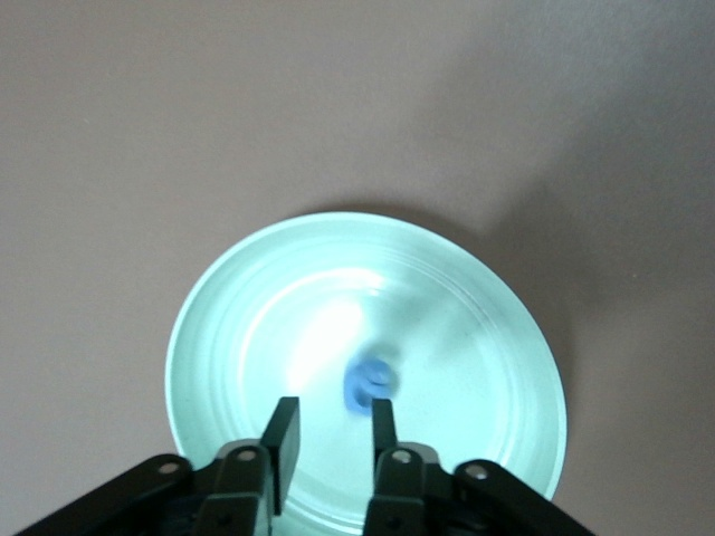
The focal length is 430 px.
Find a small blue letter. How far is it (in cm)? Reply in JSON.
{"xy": [366, 384], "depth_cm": 22.5}
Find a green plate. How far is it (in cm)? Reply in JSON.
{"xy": [223, 335], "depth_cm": 23.8}
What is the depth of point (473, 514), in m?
0.103
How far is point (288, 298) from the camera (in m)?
0.231
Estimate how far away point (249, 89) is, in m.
0.223
